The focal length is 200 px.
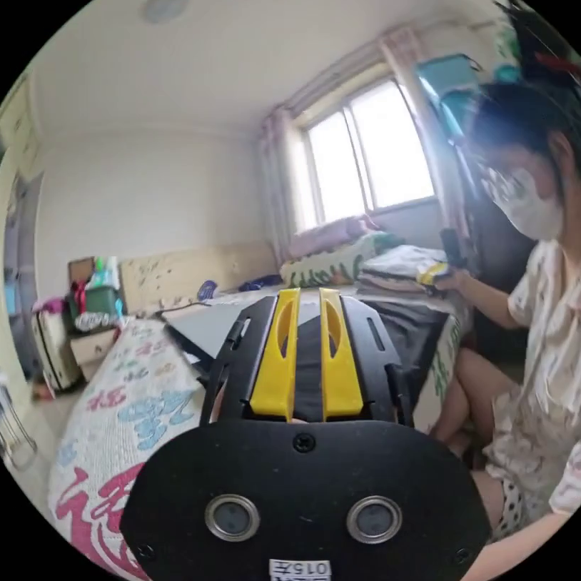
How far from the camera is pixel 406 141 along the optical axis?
5.743ft

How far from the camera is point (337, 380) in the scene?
6.9 cm

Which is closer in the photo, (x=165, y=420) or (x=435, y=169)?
(x=165, y=420)

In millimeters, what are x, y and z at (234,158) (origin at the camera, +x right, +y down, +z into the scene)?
(-1090, -2409, 3186)

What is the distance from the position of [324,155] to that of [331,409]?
356.0 cm

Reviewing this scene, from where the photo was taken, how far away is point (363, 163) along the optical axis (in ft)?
7.468

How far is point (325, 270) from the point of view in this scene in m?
1.796

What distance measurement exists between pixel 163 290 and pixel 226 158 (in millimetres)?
2505

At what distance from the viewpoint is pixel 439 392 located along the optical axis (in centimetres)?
35.2

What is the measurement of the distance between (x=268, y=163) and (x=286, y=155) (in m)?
0.506

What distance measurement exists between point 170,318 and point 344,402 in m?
1.911

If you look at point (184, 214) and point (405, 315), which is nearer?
point (405, 315)

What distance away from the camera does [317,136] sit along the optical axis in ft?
9.077

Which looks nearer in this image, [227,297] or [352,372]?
[352,372]

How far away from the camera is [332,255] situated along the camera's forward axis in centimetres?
175.6

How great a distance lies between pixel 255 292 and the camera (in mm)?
2413

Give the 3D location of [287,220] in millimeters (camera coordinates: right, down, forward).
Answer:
(-64, -1093, 3021)

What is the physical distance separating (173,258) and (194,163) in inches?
64.28

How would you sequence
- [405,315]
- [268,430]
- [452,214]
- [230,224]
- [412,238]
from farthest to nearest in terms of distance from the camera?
[230,224], [412,238], [452,214], [405,315], [268,430]

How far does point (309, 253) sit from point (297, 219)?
98.4cm

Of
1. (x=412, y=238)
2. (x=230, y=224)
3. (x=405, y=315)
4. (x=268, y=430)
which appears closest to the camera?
(x=268, y=430)

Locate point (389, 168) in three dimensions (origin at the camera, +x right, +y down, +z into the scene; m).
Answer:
(1.209, -1.544, 2.037)

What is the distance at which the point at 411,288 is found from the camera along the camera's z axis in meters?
0.842
